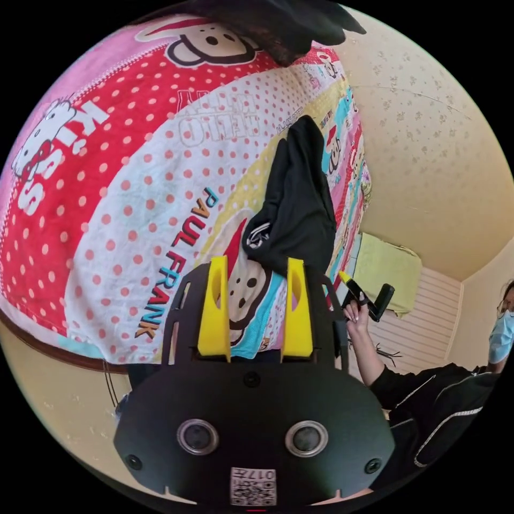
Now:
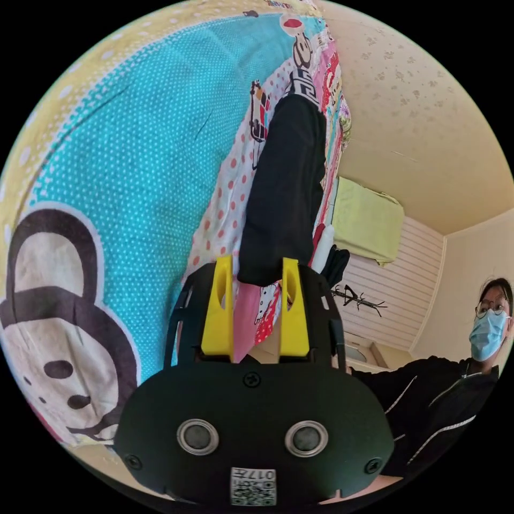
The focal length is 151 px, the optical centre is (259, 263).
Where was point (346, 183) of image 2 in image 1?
[368, 238]
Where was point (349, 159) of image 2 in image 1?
[371, 217]
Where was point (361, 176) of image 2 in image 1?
[381, 232]
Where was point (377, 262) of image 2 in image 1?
[395, 313]
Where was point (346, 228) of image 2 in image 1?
[366, 280]
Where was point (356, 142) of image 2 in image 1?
[376, 202]
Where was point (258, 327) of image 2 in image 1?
hidden
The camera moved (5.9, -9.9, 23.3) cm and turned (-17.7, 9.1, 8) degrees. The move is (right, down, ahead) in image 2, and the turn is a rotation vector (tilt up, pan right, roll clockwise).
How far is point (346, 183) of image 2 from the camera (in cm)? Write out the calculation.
Same point in image 1: (368, 238)
Lens distortion: too large to triangulate
Depth by eye ≈ 174.5 cm
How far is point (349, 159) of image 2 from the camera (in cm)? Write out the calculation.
Same point in image 1: (371, 217)
Lens distortion: too large to triangulate
Depth by eye ≈ 138.3 cm
